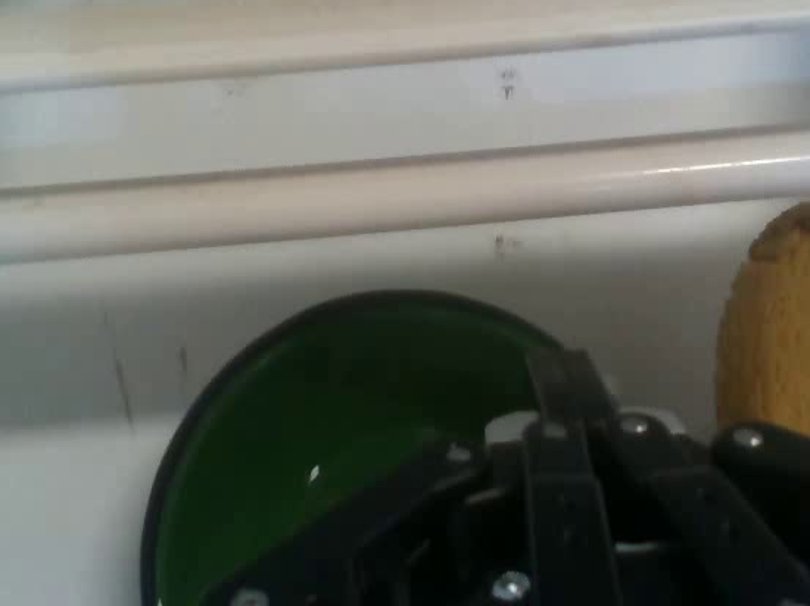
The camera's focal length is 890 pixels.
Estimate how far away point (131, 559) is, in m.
0.318
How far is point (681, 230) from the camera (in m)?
0.355
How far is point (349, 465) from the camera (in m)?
0.325
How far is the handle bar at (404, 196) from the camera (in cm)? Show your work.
Real size ≈ 1.6 cm
Edge pixels: (402, 166), (407, 229)
Size in pixels = √((407 − 402)² + (229 − 166)²) = 63 px
Depth = focal length × real size ÷ size in pixels = 890 × 1.6 ÷ 63 = 22.6 cm
